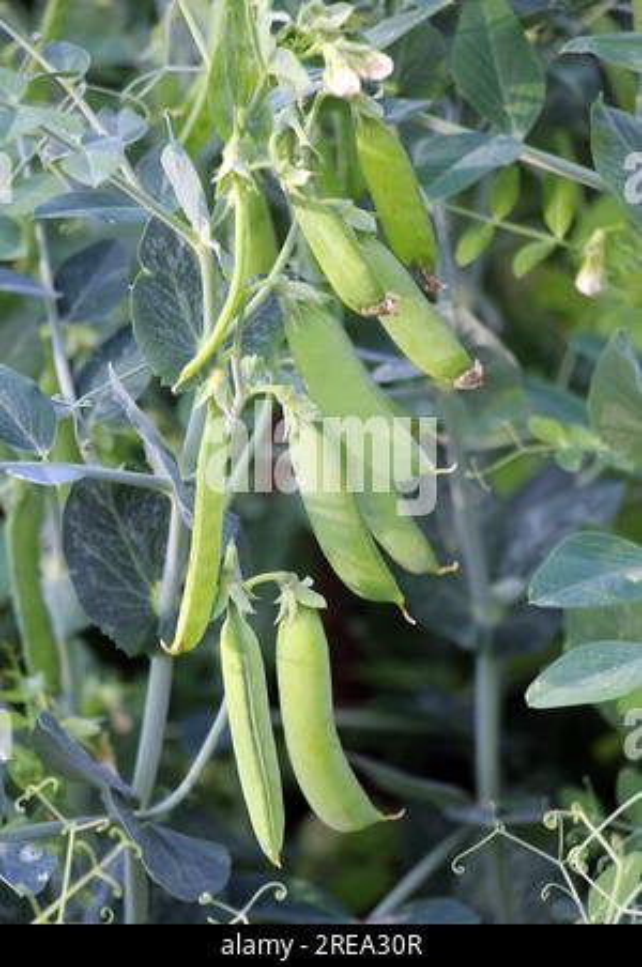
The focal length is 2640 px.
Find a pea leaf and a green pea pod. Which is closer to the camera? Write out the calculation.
Pea leaf: at (118, 559), depth ≈ 76.6 cm
Green pea pod: at (349, 403), depth ≈ 66.6 cm
Comparison: 66.6 < 76.6
Answer: green pea pod
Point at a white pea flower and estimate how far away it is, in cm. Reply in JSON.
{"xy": [593, 268], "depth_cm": 79.2}
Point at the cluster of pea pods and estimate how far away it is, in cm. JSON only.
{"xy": [337, 503], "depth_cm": 66.1}
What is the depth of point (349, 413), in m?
0.667
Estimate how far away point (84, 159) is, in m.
0.700
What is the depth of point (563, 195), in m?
0.831
